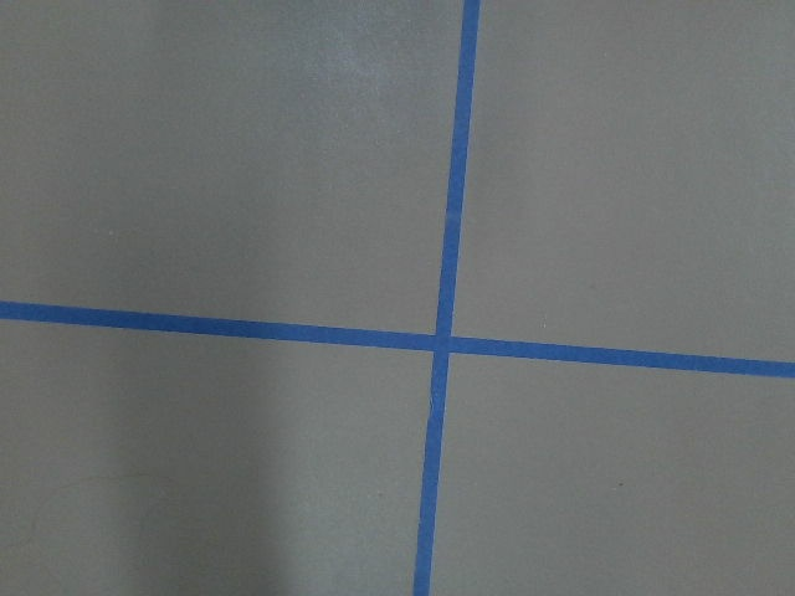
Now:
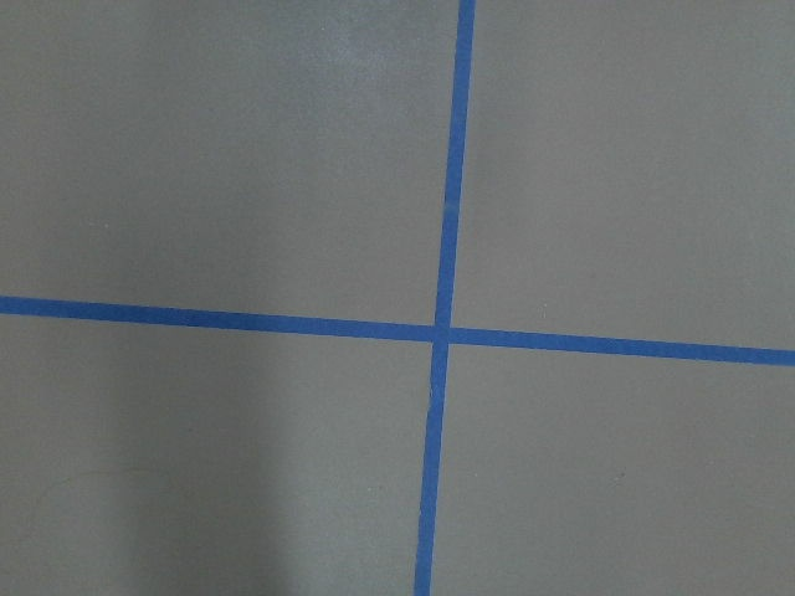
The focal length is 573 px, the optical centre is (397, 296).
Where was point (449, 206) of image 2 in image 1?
[451, 216]
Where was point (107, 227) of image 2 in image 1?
[111, 234]
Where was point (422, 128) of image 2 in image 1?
[425, 138]
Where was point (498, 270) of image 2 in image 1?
[499, 279]
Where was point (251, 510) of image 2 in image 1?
[251, 517]
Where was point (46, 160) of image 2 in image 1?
[51, 167]
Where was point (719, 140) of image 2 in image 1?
[720, 153]
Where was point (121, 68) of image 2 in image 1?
[126, 76]
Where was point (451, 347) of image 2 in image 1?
[452, 356]
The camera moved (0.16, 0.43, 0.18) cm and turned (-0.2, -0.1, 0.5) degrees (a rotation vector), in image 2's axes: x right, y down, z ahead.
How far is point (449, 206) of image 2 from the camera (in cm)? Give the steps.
In image 1: (451, 216)
Lens distortion: small
Without the rotation = (451, 216) rotated by (0.2, 0.1, -0.5) degrees = (451, 213)
Disparity in y = 213 - 206 = 7 px, too small to triangulate
Depth ≈ 35.0 cm
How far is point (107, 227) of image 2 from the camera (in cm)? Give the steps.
In image 1: (111, 234)
Lens distortion: small
Without the rotation = (111, 234) rotated by (0.2, 0.1, -0.5) degrees = (112, 235)
Disparity in y = 235 - 227 = 8 px, too small to triangulate
Depth ≈ 33.1 cm
